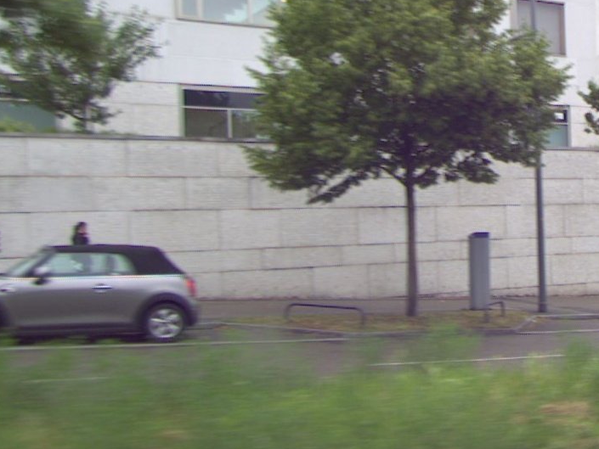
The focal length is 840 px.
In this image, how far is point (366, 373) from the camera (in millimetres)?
6951

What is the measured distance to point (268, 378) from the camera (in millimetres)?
6849

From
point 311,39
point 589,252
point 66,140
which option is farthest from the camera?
point 589,252

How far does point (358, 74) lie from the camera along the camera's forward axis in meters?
14.6

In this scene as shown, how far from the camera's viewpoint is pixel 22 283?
13074mm

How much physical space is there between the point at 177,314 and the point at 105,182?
7681 mm

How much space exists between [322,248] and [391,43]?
877 cm

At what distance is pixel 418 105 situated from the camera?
1447 centimetres

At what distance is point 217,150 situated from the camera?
21250 mm

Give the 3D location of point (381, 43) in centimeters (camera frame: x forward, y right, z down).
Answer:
(1468, 143, -303)

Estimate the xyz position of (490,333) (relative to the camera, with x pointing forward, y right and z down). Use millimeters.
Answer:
(14287, 3298, 1839)

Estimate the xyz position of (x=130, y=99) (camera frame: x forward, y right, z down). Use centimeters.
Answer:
(2556, -455, -339)

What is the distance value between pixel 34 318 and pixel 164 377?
24.7ft

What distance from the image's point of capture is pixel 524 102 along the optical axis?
14803mm

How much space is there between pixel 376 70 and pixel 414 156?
12.1 ft

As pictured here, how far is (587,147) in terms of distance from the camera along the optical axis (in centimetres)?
2437

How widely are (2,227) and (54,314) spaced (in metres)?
7.45

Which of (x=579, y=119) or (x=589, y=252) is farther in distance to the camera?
(x=579, y=119)

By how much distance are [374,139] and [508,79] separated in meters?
2.88

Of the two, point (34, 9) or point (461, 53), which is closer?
point (34, 9)

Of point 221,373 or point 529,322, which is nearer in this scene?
point 221,373

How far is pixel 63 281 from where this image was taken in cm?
1319

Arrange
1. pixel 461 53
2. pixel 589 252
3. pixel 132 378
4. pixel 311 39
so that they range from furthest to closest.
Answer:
pixel 589 252
pixel 311 39
pixel 461 53
pixel 132 378
